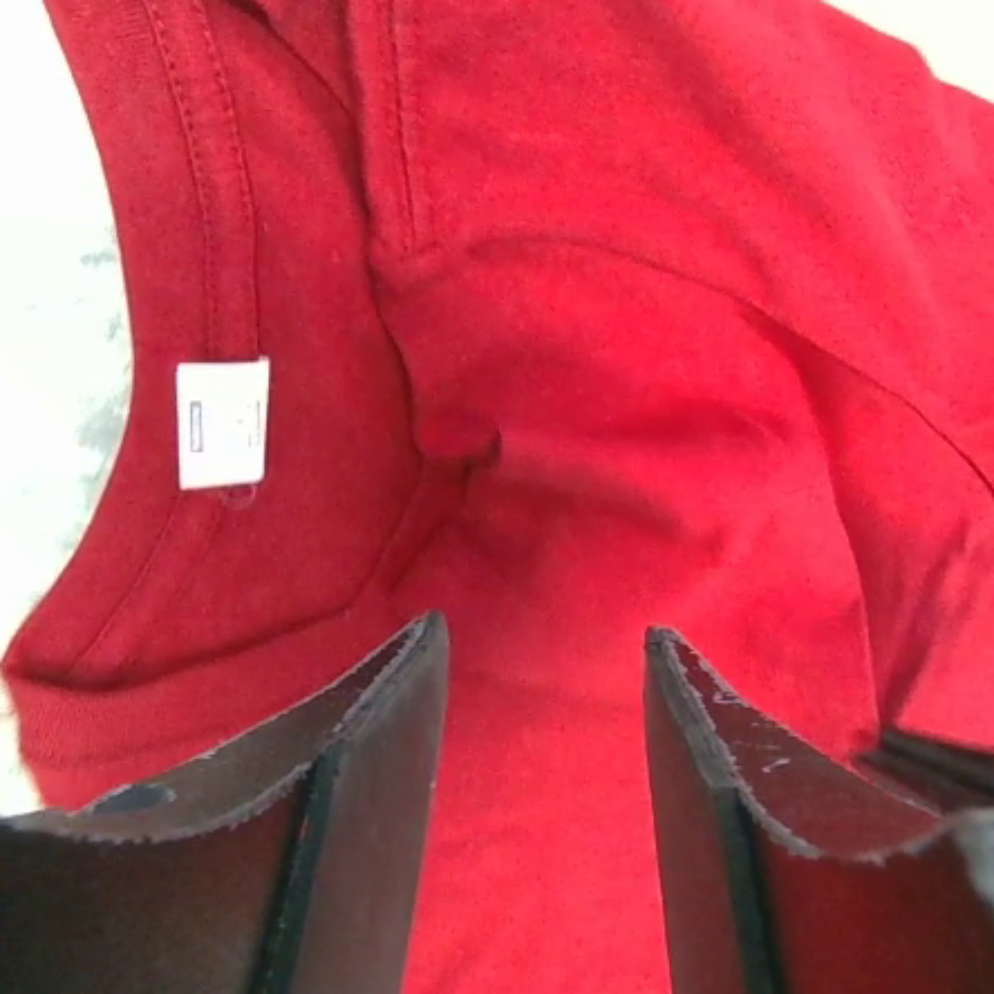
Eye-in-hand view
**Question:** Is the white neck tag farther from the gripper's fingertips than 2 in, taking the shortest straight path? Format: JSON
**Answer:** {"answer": true}

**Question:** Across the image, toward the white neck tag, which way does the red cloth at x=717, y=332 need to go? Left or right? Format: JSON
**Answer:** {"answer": "left"}

